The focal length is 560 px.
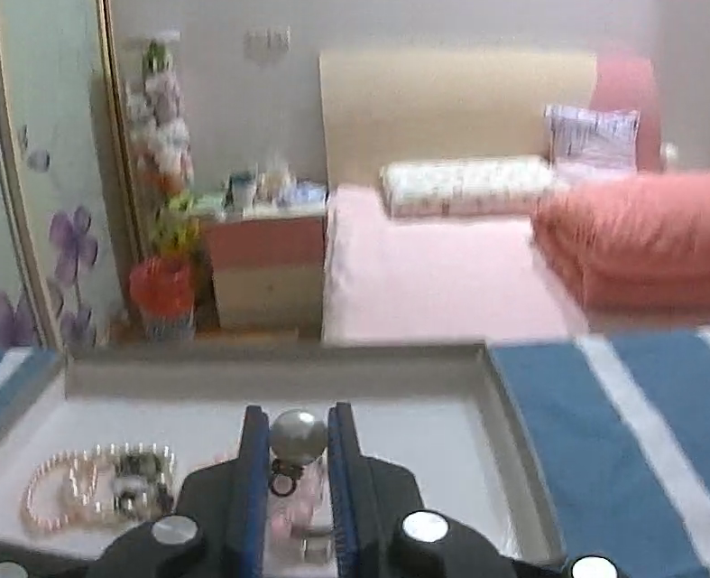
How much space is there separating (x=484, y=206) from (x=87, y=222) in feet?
4.671

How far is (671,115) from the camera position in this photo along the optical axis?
217.2 cm

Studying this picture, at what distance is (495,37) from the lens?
2.072 metres

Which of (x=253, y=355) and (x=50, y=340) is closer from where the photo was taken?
(x=253, y=355)

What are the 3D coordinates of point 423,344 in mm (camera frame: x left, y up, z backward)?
(-49, -39, -392)

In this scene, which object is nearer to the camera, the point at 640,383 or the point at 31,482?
the point at 31,482

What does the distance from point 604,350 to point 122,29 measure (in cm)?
227.9

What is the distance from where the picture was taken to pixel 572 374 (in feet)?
1.309

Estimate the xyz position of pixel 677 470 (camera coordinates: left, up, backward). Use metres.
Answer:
(-0.200, -0.109, -0.285)

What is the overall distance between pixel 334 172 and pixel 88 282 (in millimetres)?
1047

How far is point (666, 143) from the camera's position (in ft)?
7.286

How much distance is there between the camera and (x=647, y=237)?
1.082m

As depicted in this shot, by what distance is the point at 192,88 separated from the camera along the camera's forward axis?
2.116 m

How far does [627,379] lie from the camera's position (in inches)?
15.09

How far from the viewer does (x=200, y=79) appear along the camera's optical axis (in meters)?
2.105

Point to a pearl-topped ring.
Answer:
(299, 435)

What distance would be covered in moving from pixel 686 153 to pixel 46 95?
8.783ft

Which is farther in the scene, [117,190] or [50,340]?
[117,190]
